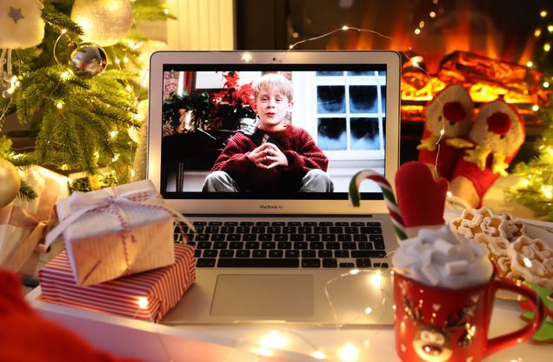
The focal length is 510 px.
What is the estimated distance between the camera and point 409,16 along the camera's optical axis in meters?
1.86

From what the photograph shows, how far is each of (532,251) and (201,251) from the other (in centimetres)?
43

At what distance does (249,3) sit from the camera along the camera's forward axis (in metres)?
1.83

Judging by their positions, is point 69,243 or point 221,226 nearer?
point 69,243

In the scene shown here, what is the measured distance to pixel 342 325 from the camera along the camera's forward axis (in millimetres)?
561

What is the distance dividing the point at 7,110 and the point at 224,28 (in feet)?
3.04

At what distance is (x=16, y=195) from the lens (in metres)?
0.83

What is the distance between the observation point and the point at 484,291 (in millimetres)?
433

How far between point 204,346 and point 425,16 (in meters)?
1.72

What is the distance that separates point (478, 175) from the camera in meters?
1.63

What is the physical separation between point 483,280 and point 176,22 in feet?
5.20

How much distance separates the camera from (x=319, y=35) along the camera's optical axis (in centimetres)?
186

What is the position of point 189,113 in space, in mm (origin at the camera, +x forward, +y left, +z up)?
(872, 148, 115)

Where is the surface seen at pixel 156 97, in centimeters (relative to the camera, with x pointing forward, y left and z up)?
(87, 20, 14)

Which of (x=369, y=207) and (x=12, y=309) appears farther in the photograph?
(x=369, y=207)

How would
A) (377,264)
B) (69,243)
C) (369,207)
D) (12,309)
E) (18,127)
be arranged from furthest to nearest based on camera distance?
(18,127) → (369,207) → (377,264) → (69,243) → (12,309)

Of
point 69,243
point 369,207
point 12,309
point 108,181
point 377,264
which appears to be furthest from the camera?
point 108,181

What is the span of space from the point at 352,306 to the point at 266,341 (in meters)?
0.12

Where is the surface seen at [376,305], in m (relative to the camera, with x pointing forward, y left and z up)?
(0.59, -0.12, -0.14)

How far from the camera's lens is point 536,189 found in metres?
1.63

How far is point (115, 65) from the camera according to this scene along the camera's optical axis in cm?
137

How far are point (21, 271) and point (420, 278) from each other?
62 cm

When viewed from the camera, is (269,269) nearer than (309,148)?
Yes
